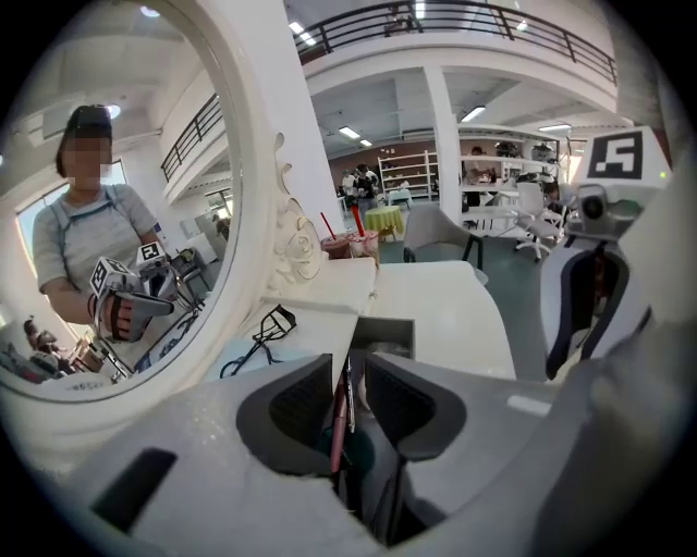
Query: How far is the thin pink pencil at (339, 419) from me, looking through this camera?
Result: 12.5 cm
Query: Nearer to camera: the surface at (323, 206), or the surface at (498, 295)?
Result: the surface at (323, 206)
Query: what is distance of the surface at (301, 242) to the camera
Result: 31.7 cm
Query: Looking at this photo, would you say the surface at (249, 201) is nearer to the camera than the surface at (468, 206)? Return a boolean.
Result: true
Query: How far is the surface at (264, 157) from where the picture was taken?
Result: 22.4 cm
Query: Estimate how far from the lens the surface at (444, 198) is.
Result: 207.0 cm
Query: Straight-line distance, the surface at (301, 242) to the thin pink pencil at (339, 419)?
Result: 29.1 cm
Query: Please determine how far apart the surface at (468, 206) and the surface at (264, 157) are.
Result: 320.7 cm
